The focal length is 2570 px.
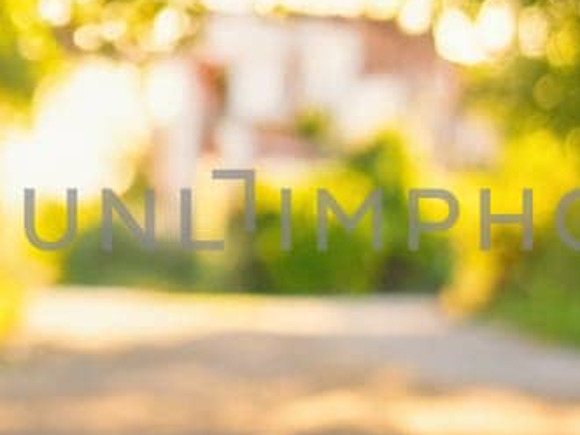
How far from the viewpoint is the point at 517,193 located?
30713 millimetres

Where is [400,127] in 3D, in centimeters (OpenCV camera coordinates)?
(209, -170, 4858)

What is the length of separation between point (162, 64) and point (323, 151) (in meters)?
39.2

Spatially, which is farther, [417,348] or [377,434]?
[417,348]

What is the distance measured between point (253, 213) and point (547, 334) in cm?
1821

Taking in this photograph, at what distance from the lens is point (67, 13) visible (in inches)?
481

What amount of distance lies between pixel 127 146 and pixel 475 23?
34.0 metres

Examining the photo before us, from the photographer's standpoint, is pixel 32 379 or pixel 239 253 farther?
pixel 239 253

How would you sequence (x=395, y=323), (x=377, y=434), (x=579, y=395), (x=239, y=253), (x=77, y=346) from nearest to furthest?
(x=377, y=434) < (x=579, y=395) < (x=77, y=346) < (x=395, y=323) < (x=239, y=253)

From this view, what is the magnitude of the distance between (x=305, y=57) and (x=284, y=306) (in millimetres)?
13571

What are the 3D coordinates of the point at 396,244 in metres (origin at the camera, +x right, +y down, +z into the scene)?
(2.01, 0.51, 48.31)

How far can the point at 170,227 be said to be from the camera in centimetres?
5413

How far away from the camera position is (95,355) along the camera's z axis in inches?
928

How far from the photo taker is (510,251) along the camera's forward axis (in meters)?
35.9

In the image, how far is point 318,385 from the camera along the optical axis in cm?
1945

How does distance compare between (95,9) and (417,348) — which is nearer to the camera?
(95,9)

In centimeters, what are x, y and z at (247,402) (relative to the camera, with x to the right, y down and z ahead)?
(-28, 124, 1735)

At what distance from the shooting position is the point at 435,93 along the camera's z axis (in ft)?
169

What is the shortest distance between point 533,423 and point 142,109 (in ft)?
93.6

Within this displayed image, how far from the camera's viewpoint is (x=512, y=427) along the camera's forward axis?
610 inches

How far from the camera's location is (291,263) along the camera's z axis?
49157 mm

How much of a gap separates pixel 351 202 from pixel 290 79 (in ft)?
27.0

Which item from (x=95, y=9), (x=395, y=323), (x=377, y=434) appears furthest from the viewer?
(x=395, y=323)
